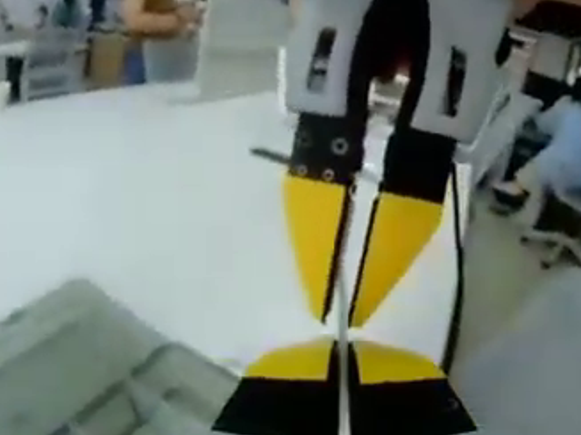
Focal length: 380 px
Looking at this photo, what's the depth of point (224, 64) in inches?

approximately 47.2 in

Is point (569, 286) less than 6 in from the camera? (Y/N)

N

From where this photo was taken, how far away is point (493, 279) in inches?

approximately 81.7 in

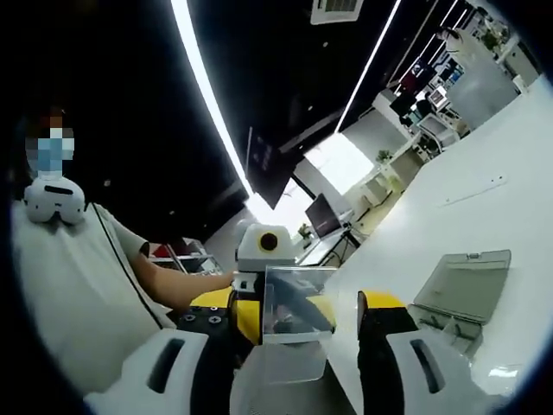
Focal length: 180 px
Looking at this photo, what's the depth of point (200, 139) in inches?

approximately 90.8 in

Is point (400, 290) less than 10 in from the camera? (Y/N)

N

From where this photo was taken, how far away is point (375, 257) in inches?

approximately 24.9 in

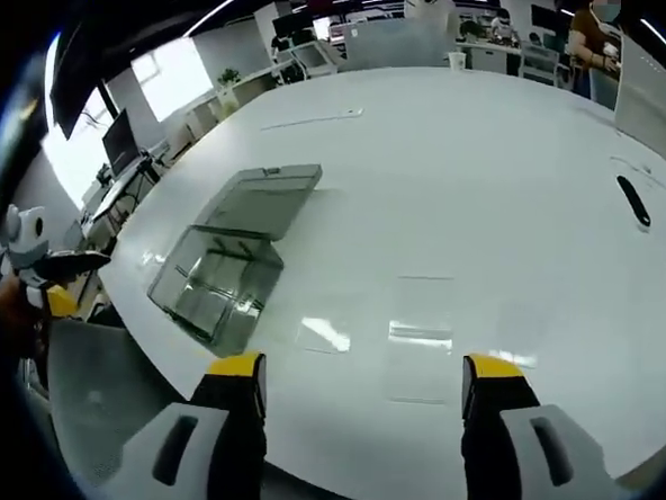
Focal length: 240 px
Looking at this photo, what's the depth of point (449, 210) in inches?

approximately 9.3 in

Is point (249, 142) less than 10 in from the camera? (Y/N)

N

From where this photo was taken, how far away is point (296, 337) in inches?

approximately 7.9 in

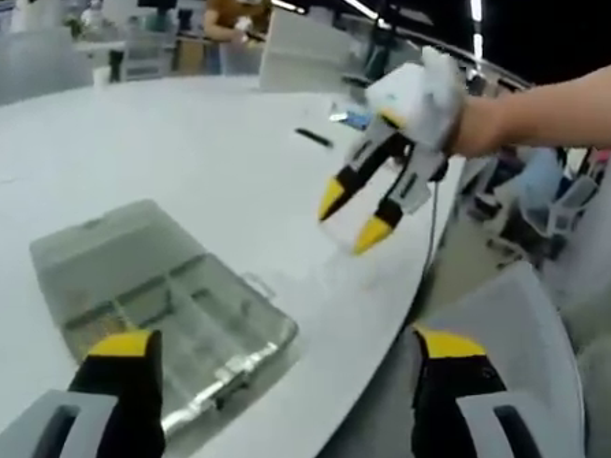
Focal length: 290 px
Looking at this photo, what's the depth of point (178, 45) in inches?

approximately 127.4 in

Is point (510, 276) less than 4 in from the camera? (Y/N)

N

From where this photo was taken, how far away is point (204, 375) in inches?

approximately 8.5 in

